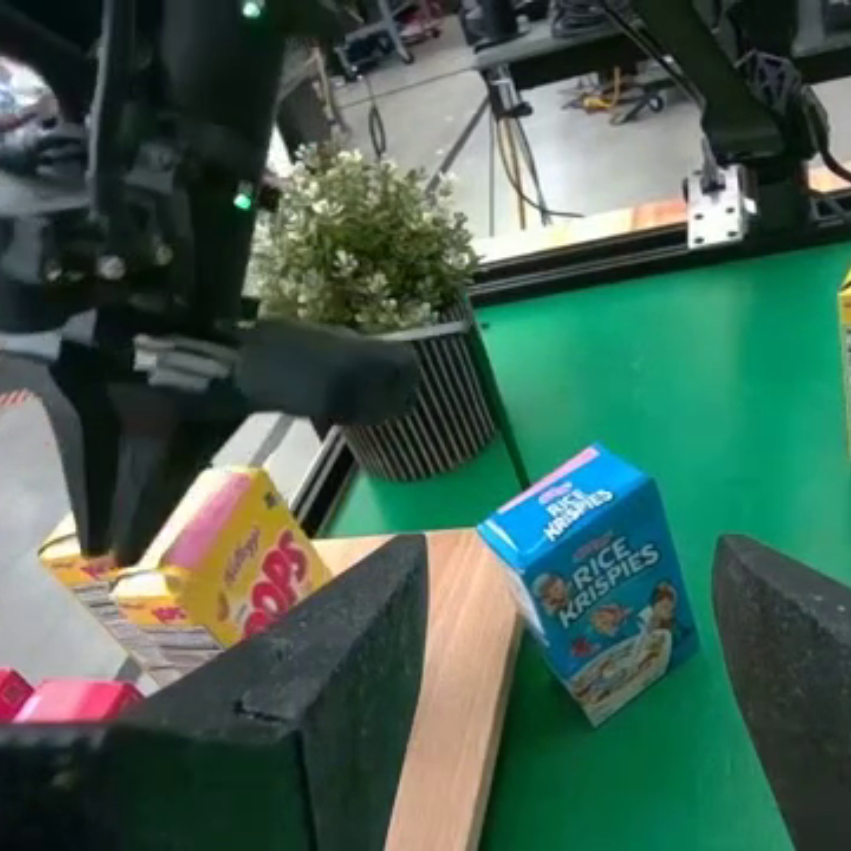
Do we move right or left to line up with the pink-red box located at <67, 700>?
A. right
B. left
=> B.
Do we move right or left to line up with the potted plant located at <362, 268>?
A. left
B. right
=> A.
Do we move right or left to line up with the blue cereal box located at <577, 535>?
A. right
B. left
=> A.
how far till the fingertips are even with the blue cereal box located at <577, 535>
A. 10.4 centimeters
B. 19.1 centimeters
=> B.
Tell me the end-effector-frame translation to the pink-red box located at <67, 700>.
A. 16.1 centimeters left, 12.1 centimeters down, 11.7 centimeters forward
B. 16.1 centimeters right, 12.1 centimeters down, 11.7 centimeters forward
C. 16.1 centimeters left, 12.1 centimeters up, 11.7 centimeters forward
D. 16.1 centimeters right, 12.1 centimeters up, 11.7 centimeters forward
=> A.
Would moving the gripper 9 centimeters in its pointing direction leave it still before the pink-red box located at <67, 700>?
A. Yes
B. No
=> A.
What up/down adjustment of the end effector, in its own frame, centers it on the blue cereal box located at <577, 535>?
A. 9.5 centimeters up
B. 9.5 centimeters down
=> B.
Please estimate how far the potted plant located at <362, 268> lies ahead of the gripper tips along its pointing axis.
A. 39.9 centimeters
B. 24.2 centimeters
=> A.
